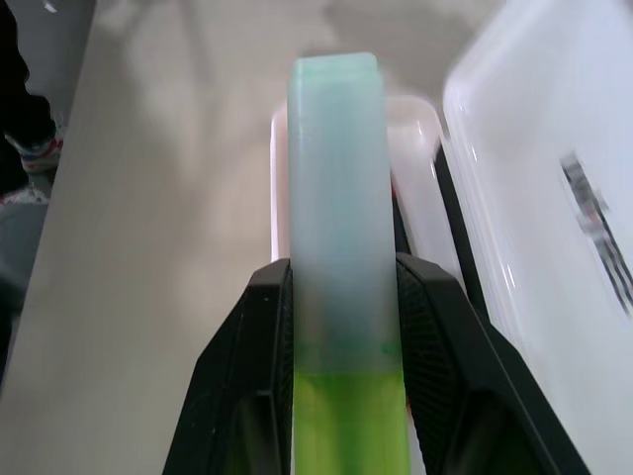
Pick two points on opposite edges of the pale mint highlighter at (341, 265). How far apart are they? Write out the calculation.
Physical size ≈ 2.4 cm
Edge pixels: (292, 268), (395, 263)
Size in pixels = √((395 - 292)² + (268 - 263)²) = 103 px
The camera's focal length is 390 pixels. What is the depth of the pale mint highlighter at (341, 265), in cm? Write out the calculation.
Depth = focal length · physical size / size in pixels = 390 · 2.4 / 103 = 9.1 cm
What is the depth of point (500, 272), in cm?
18.6
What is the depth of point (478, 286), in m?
0.185
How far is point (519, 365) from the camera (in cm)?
6.1
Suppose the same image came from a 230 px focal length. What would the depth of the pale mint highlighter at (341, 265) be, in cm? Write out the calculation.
Depth = focal length · physical size / size in pixels = 230 · 2.4 / 103 = 5.4 cm
